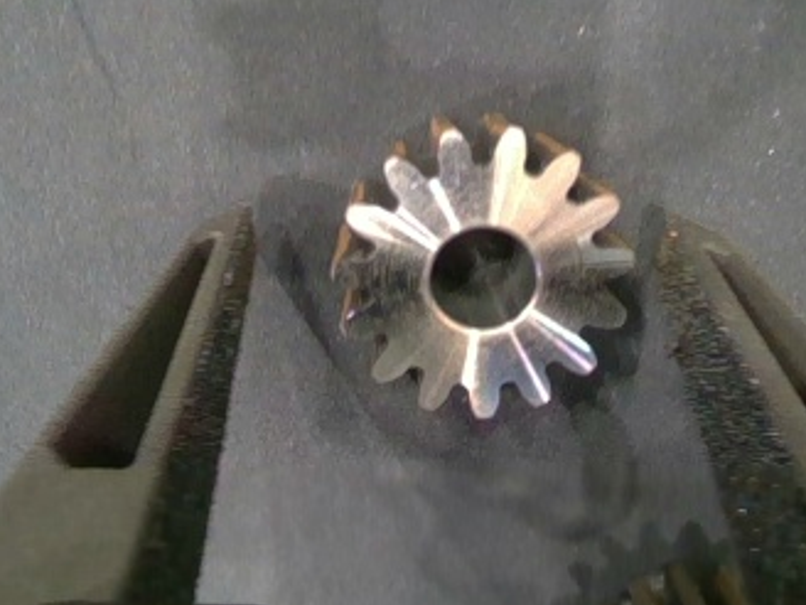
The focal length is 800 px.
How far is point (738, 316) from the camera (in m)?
0.098
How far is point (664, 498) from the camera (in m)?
0.148
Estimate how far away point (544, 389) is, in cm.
12.8
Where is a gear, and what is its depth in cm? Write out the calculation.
Position in the image: (477, 264)
Opposite edges: (340, 239), (606, 288)
Apparent size = √((606 - 340)² + (288 - 239)²) = 270 px
Physical size ≈ 4.2 cm
Distance = focal length × physical size / apparent size = 800 × 4.2 / 270 = 12.4 cm
